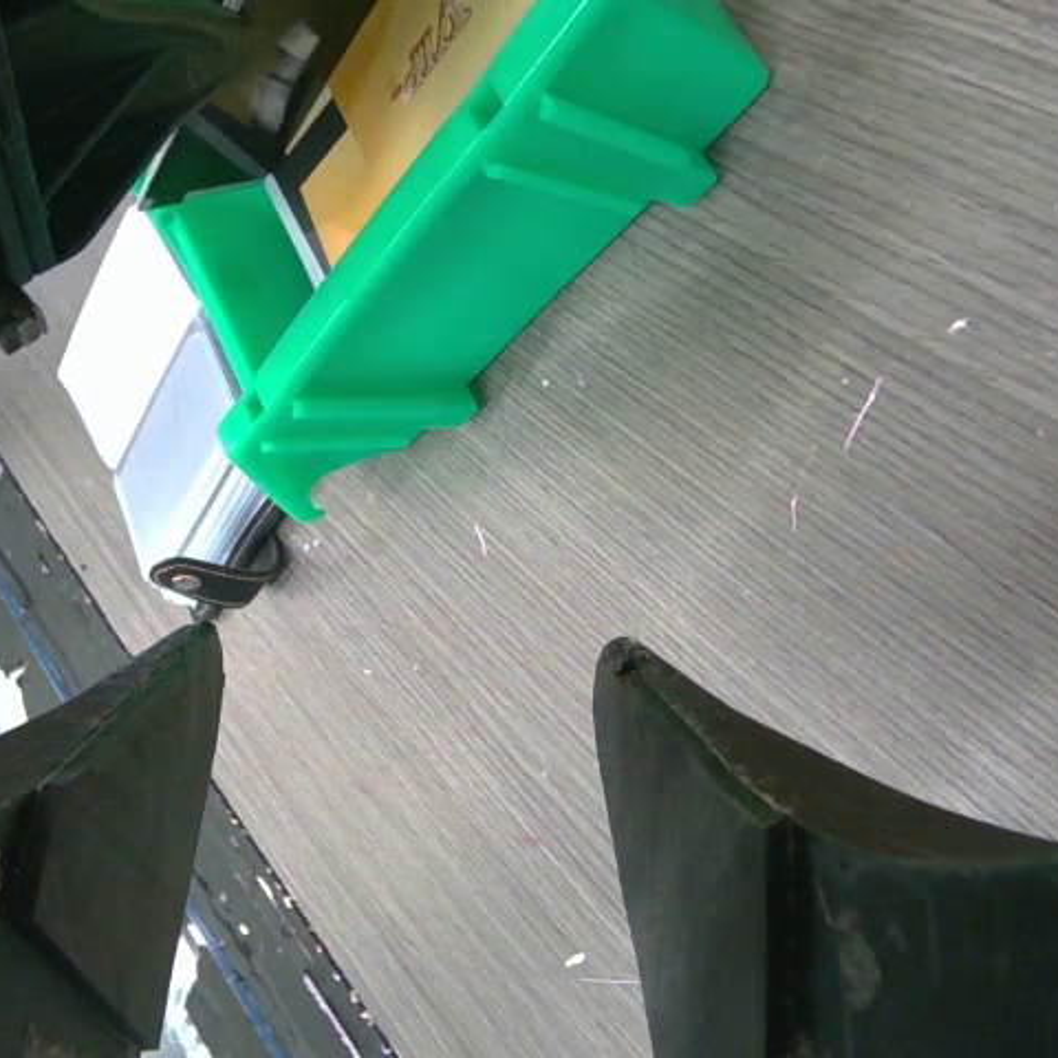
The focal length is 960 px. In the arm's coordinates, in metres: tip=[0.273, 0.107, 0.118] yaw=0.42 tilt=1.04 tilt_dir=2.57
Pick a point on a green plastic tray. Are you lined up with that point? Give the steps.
Green plastic tray: pixel (624, 78)
Spot straight below the gripper: (722, 592)
Offset right in the image ≈ 0.000 m
Offset up in the image ≈ 0.106 m
Image right, in the arm's axes = (cos(yaw), sin(yaw)) = (cos(0.42), sin(0.42)) = (0.913, 0.408)
Image up, in the arm's axes = (-sin(yaw), cos(yaw)) = (-0.408, 0.913)
Move = offset right * image right + offset up * image up = 0.000 * (0.913, 0.408) + 0.106 * (-0.408, 0.913) = (-0.043, 0.097) m
Target = tip + move = (0.273, 0.107) + (-0.043, 0.097) = (0.230, 0.204) m
Length of the move = sqrt((-0.043)^2 + 0.097^2) = 0.106 m
Lined up (within 0.02 m)? 0.106 >= 0.02, so no
